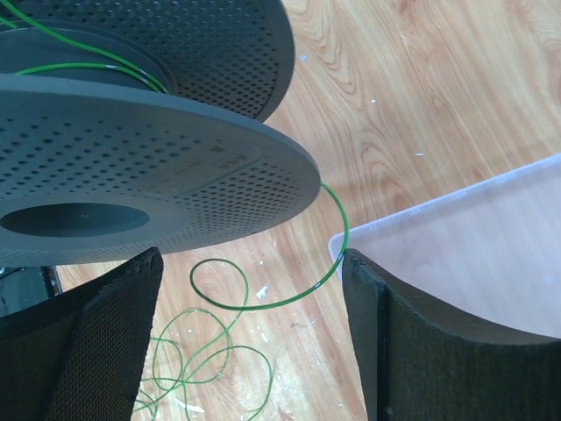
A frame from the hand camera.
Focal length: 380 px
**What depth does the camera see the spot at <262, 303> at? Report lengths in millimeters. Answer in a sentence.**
The camera is 361 millimeters from the spot at <262, 303>.

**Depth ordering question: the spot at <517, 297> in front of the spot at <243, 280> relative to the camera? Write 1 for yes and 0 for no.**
1

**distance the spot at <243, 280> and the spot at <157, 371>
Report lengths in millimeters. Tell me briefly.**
Close to 135 millimeters.

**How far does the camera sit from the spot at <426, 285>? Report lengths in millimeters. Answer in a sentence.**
That's 324 millimeters.

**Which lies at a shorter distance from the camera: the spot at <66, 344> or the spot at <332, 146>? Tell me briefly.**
Going with the spot at <66, 344>.

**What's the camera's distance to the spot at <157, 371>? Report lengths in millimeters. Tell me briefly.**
Depth: 385 millimeters.

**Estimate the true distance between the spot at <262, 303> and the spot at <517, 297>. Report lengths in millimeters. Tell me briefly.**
About 215 millimeters.

